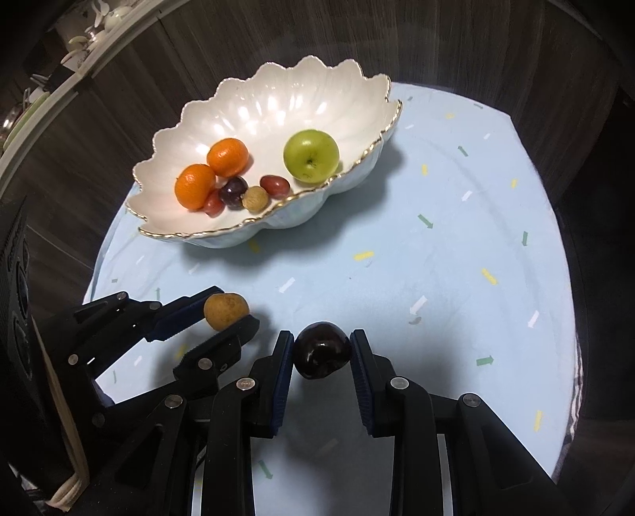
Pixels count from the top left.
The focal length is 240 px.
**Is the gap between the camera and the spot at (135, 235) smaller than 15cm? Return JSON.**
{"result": false}

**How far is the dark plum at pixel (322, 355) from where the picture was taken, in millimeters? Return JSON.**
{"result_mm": 108}

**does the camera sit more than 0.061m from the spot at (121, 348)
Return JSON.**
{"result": true}

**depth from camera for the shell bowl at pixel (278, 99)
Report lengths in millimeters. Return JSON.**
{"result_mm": 260}

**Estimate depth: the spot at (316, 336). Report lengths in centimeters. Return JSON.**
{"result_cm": 11}

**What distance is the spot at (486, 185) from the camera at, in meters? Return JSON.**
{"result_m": 0.18}

